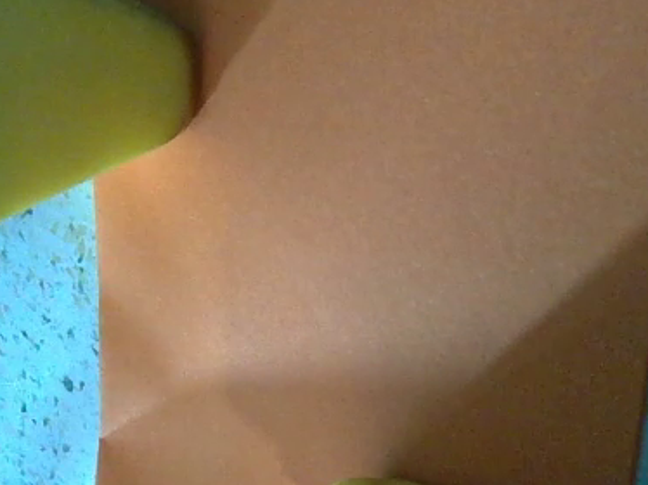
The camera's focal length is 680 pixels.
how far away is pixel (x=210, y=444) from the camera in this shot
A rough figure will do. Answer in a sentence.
The distance between the lens and pixel (x=210, y=444) is 4in.

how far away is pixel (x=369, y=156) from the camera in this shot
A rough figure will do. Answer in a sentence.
The distance between the lens and pixel (x=369, y=156) is 3in.

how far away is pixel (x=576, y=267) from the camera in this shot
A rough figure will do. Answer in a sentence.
The distance between the lens and pixel (x=576, y=267) is 3in.

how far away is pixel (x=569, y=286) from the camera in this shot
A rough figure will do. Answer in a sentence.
The distance between the lens and pixel (x=569, y=286) is 3in.

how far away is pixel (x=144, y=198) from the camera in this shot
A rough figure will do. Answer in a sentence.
The distance between the lens and pixel (x=144, y=198) is 4in.

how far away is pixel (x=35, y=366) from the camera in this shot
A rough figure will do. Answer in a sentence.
The distance between the lens and pixel (x=35, y=366) is 6in.

